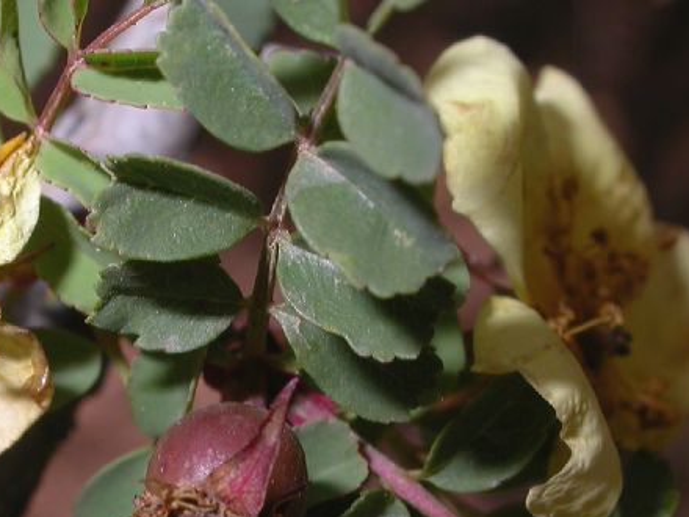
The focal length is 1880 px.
i need the depth for point <591, 274>
Answer in centimetres. Answer: 13.8 cm
I want to know how far the reddish-purple rose hip is from the camera. Answer in centimetres. Answer: 10.6 cm
What is the distance between the camera and the yellow petal at <492, 143> (centimetres)? Answer: 11.9 cm
Estimate depth: point <201, 458>. Answer in centimetres. Answer: 10.7 cm
What's the camera depth reading for point <190, 254> (centimetres)? Answer: 10.8 cm
What is the depth value of point <102, 503> (centimetres)? Answer: 12.7 cm
